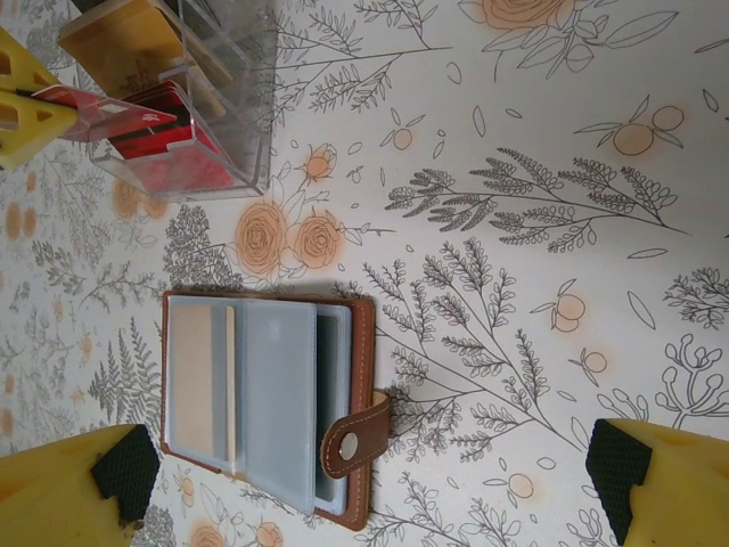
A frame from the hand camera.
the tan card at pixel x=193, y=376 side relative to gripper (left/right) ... left
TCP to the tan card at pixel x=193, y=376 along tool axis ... 14.0 cm
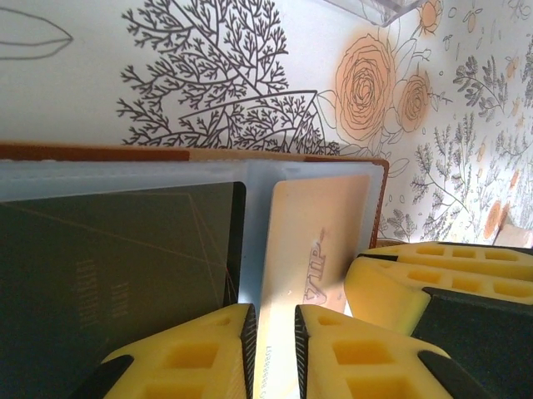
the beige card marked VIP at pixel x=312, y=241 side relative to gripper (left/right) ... right
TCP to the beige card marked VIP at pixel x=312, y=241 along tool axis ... 2.4 cm
